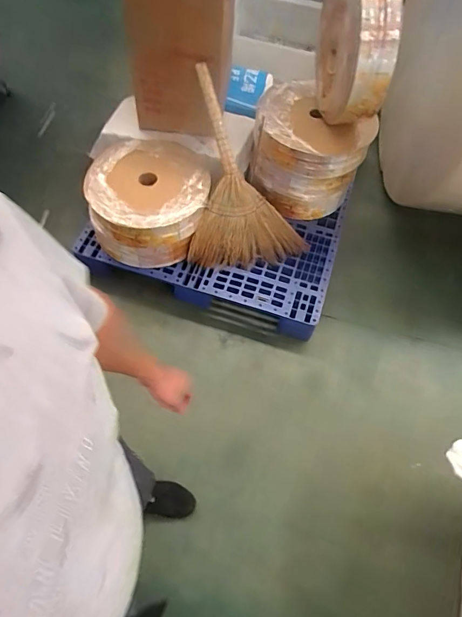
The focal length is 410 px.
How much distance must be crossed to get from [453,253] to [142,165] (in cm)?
156.2

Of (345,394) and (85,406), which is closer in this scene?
(85,406)

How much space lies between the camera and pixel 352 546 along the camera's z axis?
55.26 inches

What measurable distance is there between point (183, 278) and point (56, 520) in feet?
4.892

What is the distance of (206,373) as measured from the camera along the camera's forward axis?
1732 millimetres

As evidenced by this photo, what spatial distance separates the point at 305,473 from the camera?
1550 mm

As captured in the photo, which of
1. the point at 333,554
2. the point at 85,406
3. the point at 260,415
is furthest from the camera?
the point at 260,415

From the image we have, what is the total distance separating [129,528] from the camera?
1.347 ft

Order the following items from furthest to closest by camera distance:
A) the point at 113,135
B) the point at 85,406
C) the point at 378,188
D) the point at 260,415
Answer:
the point at 378,188 → the point at 113,135 → the point at 260,415 → the point at 85,406

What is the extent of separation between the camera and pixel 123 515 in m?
0.399

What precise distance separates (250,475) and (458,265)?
143.7 cm

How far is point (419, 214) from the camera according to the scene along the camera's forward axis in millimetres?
2186

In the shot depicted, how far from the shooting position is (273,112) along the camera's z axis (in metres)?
1.705

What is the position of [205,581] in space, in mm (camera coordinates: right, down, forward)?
(-78, 853, 1297)

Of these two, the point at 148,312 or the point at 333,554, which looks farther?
the point at 148,312

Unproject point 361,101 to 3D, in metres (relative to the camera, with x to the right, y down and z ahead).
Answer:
(0.452, -0.714, 1.434)

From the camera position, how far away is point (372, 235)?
210.4cm

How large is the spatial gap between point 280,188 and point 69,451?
1.688 meters

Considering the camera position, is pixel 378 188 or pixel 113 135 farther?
pixel 378 188

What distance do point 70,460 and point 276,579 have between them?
1.276 meters

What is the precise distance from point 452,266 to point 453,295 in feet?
0.544

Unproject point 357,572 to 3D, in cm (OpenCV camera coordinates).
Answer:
(40.9, 85.7, 134.6)

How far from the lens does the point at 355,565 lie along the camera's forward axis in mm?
1363
